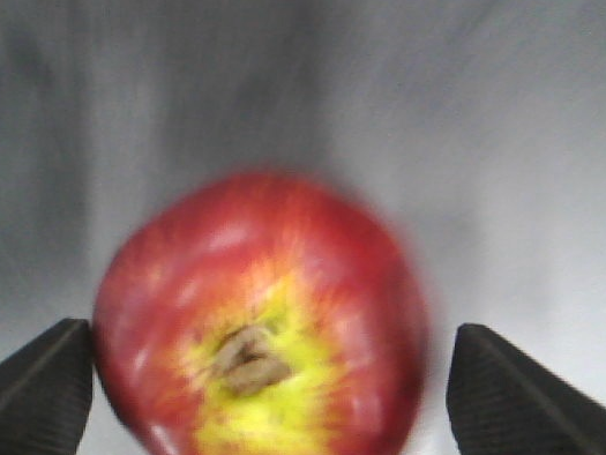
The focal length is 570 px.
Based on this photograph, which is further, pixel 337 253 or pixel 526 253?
pixel 526 253

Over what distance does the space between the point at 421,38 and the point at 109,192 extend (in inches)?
3.89

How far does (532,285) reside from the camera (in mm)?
160

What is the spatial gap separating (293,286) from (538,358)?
3.61 inches

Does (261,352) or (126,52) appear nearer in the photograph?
(261,352)

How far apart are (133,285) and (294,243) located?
0.031 metres

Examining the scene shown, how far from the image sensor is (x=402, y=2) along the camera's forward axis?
0.532ft

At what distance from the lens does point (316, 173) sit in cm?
16.2

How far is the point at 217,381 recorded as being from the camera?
10.3cm

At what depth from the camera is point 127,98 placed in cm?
16.5

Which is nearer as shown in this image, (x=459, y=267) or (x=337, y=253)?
(x=337, y=253)

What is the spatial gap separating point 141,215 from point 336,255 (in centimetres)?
8.2

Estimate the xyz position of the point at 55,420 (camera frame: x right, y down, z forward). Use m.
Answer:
(-0.043, 0.034, 0.101)

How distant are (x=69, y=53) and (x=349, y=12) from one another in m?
0.082

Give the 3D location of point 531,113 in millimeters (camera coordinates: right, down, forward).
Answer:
(62, -31, 160)

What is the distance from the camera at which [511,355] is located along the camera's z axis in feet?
0.348

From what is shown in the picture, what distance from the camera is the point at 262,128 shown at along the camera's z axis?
16.3 cm

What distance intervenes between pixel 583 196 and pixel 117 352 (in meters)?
0.126

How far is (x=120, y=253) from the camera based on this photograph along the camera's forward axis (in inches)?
4.50

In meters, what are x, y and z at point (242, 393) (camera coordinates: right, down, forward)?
(-0.011, 0.030, 0.103)

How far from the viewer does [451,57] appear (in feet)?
0.529
